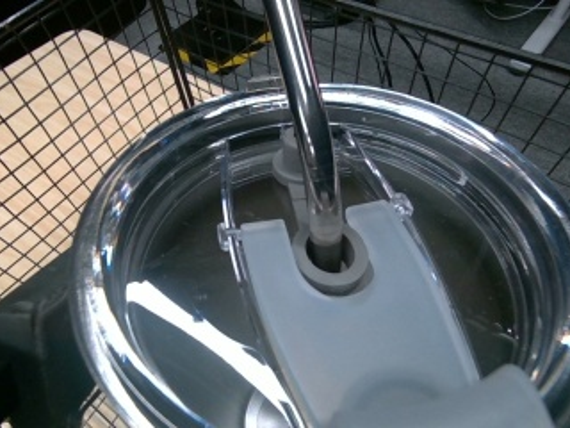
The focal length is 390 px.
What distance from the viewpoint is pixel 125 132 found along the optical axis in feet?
1.126

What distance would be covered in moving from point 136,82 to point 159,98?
0.126 feet

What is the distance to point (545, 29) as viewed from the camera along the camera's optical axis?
1354 millimetres

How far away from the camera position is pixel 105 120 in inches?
14.11

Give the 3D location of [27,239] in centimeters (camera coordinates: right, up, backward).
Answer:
(-20.3, -2.0, -30.2)

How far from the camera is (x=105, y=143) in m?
0.339

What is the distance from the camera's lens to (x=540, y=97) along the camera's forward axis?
1.223m

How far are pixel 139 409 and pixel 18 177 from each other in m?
0.346

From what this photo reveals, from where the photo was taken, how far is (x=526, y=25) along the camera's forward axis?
1.403 metres

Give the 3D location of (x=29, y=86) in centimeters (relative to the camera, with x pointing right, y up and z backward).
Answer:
(-25.8, 12.9, -38.8)

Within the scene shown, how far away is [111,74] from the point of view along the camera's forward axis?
39.4 centimetres

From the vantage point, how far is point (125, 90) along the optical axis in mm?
360

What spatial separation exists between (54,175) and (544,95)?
4.602 feet

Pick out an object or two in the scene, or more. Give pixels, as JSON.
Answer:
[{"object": "metal straw", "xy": [305, 115]}, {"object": "clear lid", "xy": [335, 268]}]
